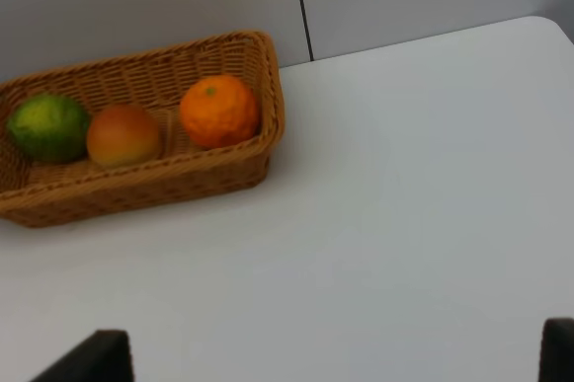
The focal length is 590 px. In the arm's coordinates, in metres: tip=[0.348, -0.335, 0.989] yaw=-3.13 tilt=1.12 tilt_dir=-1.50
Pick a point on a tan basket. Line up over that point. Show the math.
Tan basket: at (148, 184)
Spot straight below the gripper: below the image
Offset right in the image: about -0.170 m
Offset up in the image: about 0.282 m
Image right, in the arm's axes = (cos(yaw), sin(yaw)) = (cos(-3.13), sin(-3.13)) = (-1.000, -0.012)
Image up, in the arm's axes = (-sin(yaw), cos(yaw)) = (0.012, -1.000)
Move = offset right * image right + offset up * image up = -0.170 * (-1.000, -0.012) + 0.282 * (0.012, -1.000) = (0.173, -0.280) m
Target = tip + move = (0.348, -0.335) + (0.173, -0.280) = (0.521, -0.615) m
Distance to move = sqrt(0.173^2 + (-0.280)^2) = 0.329 m
Lined up before the move (within 0.02 m)? 0.329 >= 0.02, so no
